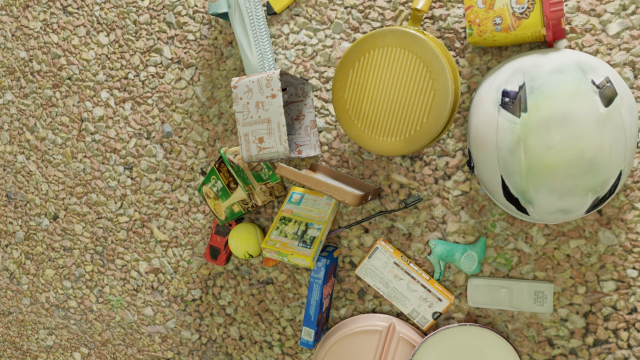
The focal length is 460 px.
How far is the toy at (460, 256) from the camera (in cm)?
73.9
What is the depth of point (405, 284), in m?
0.748
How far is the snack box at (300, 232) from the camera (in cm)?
75.9
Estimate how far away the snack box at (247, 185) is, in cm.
80.2
